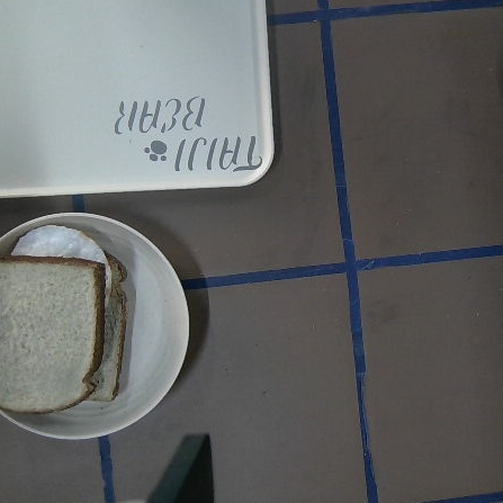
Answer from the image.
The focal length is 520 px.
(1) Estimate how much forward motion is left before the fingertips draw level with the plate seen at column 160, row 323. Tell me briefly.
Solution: Around 32.0 cm to go.
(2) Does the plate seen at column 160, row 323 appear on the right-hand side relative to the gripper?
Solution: No.
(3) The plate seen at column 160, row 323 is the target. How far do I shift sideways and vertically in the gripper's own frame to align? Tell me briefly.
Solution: Move the gripper 16.8 cm left and 4.2 cm down.
